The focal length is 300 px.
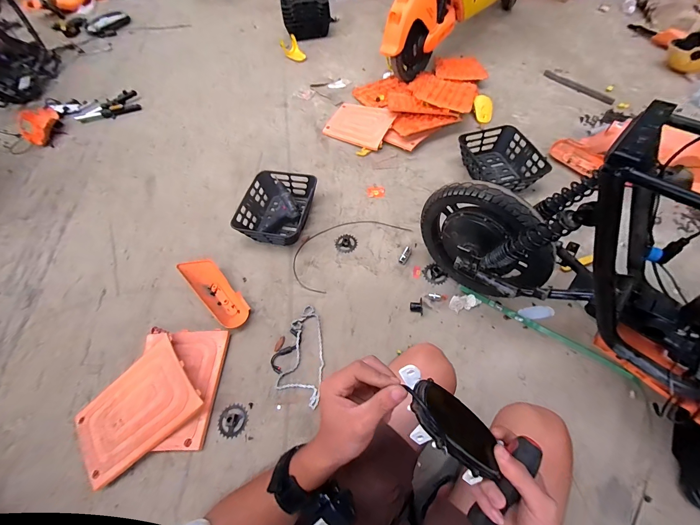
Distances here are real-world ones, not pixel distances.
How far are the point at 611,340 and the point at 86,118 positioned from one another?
100.70 inches

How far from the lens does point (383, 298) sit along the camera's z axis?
1021mm

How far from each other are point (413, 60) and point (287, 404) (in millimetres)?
1798

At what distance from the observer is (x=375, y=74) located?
1796 millimetres

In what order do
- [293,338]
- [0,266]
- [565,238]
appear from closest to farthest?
1. [565,238]
2. [293,338]
3. [0,266]

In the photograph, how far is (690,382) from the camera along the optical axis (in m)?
0.592

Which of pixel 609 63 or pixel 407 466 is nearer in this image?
pixel 407 466

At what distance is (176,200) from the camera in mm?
1332

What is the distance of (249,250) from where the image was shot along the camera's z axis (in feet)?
3.863

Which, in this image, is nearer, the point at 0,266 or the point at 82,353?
the point at 82,353

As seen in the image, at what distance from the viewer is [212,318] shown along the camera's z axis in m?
1.020

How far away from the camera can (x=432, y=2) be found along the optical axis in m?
1.390

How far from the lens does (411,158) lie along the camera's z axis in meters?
1.389

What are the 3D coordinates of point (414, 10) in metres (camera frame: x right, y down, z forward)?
(0.304, -1.188, 1.393)

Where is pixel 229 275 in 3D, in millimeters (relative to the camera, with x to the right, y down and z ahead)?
(-452, 48, 1112)

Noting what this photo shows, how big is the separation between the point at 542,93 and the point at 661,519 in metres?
1.796

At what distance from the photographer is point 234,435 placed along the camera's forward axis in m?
0.835

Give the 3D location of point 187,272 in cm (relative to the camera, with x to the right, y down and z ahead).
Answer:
(-58.5, 3.7, 106.3)

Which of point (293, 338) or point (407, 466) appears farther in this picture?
point (293, 338)

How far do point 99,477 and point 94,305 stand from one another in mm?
571

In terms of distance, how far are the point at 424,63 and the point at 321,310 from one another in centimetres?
160.5

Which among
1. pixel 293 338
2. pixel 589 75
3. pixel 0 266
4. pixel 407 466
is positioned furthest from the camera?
pixel 589 75

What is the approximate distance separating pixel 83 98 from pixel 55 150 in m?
0.450
